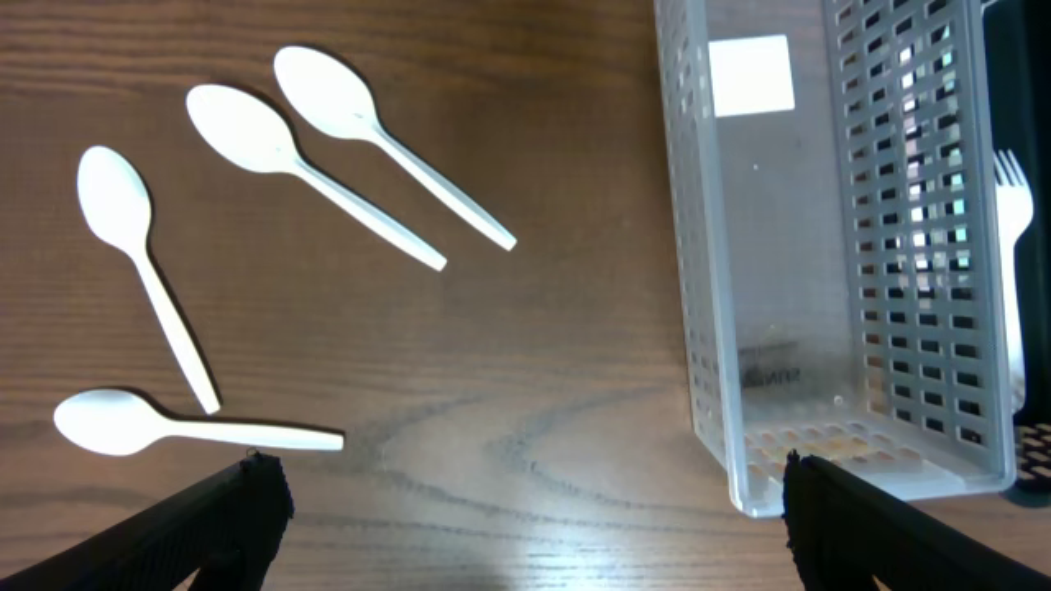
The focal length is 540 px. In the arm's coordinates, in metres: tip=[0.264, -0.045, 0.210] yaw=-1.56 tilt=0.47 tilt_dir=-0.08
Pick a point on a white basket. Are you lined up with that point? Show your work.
White basket: pixel (833, 189)
Where the gripper would land: (509, 356)
Offset right in the picture: about 0.195 m
Offset up in the picture: about 0.103 m
Picture right, in the arm's axes = (cos(yaw), sin(yaw)) = (cos(-1.56), sin(-1.56)) = (0.011, -1.000)
Picture up, in the arm's axes = (-sin(yaw), cos(yaw)) = (1.000, 0.011)
Move = offset right * picture right + offset up * picture up = 0.195 * (0.011, -1.000) + 0.103 * (1.000, 0.011) = (0.105, -0.194) m
Target = tip + move = (0.264, -0.045) + (0.105, -0.194) = (0.369, -0.239) m
Distance to move = sqrt(0.105^2 + (-0.194)^2) = 0.221 m
Lined up (within 0.02 m)? 0.221 >= 0.02, so no
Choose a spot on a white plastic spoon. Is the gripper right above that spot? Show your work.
White plastic spoon: pixel (242, 128)
Where the gripper would land: (509, 356)
Offset right in the picture: about -0.156 m
Offset up in the picture: about 0.131 m
Picture right, in the arm's axes = (cos(yaw), sin(yaw)) = (cos(-1.56), sin(-1.56)) = (0.011, -1.000)
Picture up, in the arm's axes = (-sin(yaw), cos(yaw)) = (1.000, 0.011)
Move = offset right * picture right + offset up * picture up = -0.156 * (0.011, -1.000) + 0.131 * (1.000, 0.011) = (0.129, 0.157) m
Target = tip + move = (0.264, -0.045) + (0.129, 0.157) = (0.393, 0.112) m
Distance to move = sqrt(0.129^2 + 0.157^2) = 0.203 m
Lined up (within 0.02 m)? 0.203 >= 0.02, so no
